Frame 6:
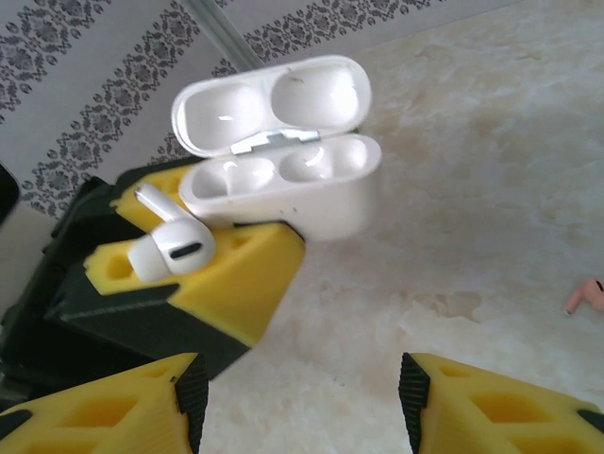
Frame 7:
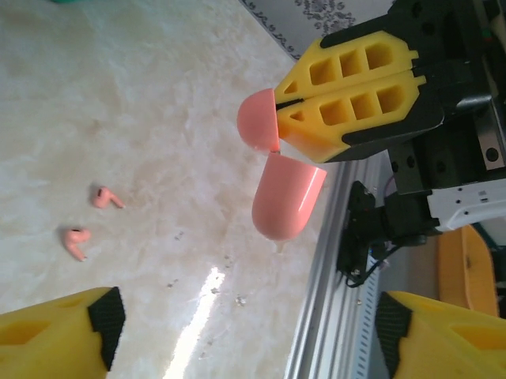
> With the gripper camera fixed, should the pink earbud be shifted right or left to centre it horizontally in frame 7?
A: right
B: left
A
